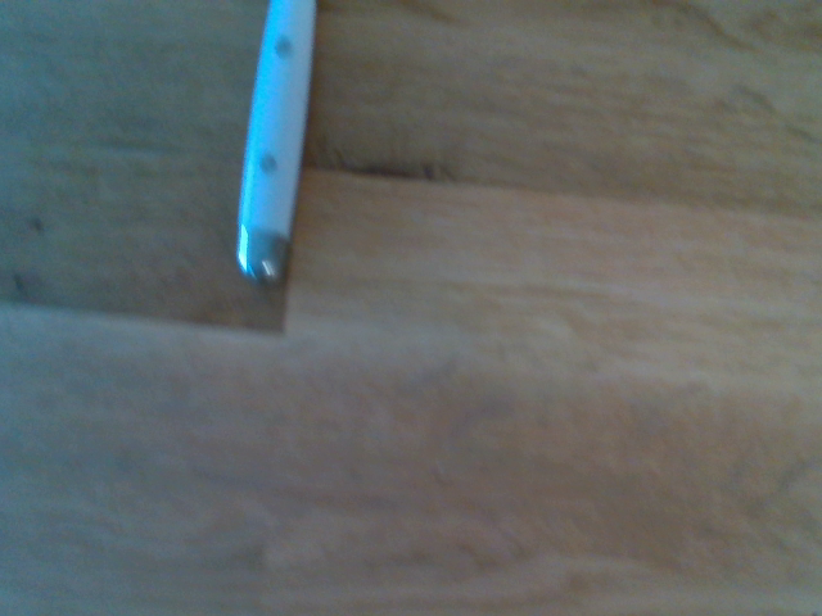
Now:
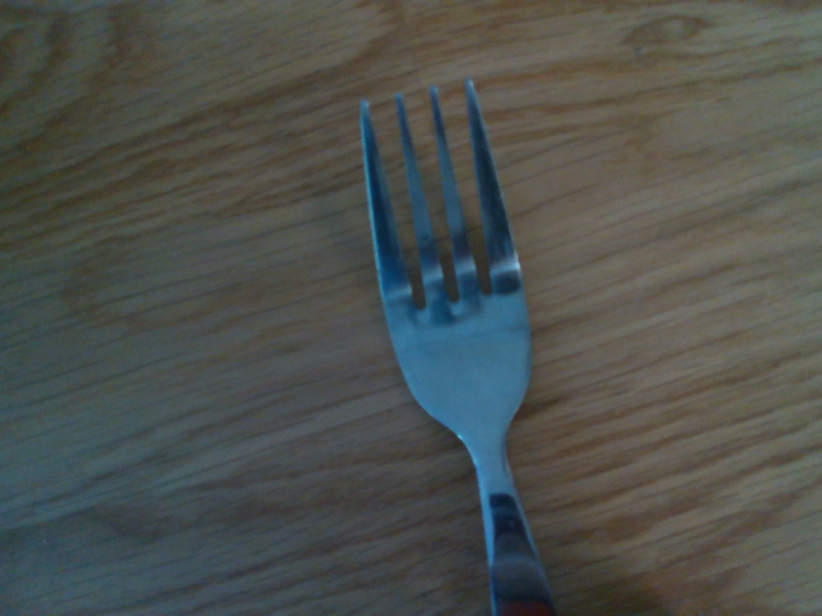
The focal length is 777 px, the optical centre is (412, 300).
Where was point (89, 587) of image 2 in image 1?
out of view
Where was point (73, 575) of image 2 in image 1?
out of view
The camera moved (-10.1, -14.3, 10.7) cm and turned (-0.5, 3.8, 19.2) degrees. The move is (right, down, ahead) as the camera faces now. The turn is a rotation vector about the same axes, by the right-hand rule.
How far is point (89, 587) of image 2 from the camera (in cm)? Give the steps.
In image 1: out of view, so can't triangulate
Estimated depth ≈ 16.7 cm
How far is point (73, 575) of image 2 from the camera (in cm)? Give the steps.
In image 1: out of view, so can't triangulate
Estimated depth ≈ 16.7 cm
